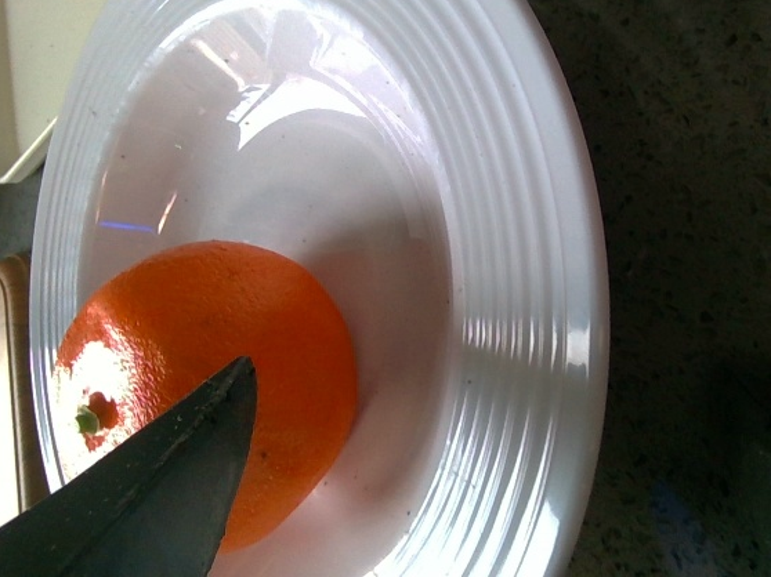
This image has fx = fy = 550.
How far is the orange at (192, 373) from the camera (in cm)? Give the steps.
Physical size ~ 6.8 cm
Opposite edges: (76, 316), (341, 447)
Size in the image = sqrt((341 - 76)**2 + (447 - 316)**2) = 296 px
Depth = focal length * physical size / size in the image = 550 * 6.8 / 296 = 12.6 cm
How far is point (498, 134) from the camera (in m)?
0.093
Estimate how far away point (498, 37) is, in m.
0.091
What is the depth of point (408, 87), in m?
0.109
